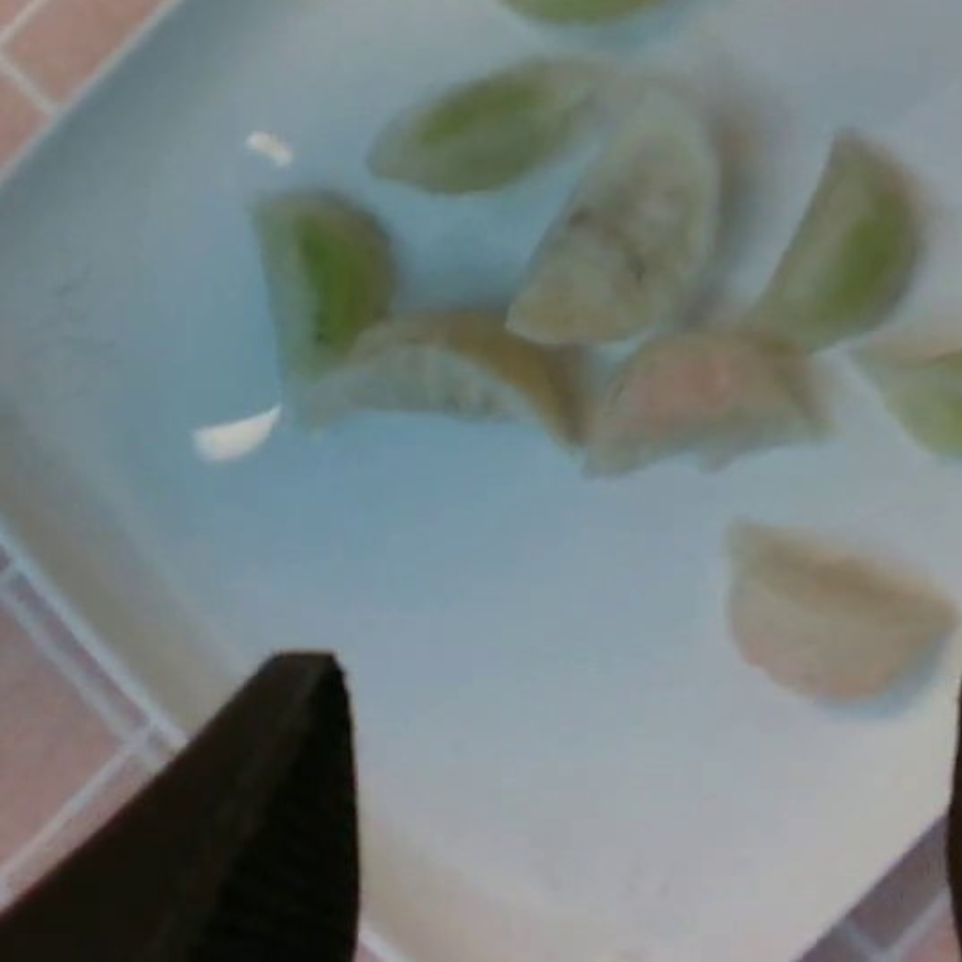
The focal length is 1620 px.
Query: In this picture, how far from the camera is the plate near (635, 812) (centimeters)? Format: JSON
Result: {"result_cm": 32.7}
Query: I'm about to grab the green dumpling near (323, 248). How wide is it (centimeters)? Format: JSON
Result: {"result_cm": 2.8}
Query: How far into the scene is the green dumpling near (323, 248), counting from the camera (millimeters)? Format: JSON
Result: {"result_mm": 355}
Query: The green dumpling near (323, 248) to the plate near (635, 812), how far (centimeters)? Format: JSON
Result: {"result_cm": 13.7}
